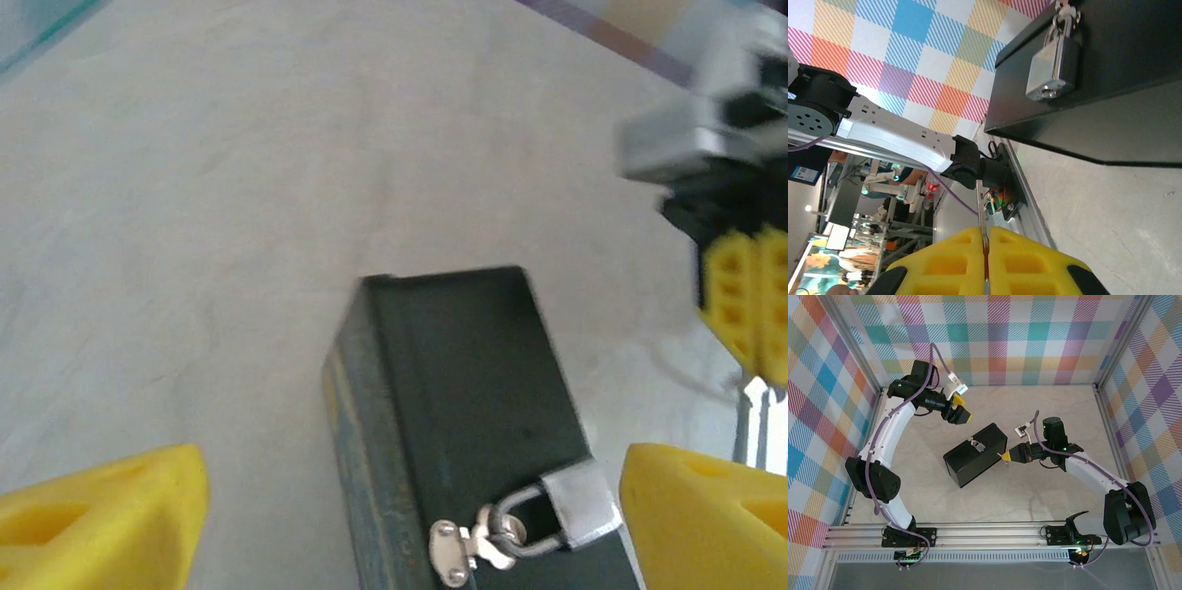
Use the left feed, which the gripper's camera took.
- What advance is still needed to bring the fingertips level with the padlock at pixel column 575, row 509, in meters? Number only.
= 0.071
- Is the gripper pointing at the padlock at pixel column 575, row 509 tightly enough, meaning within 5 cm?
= no
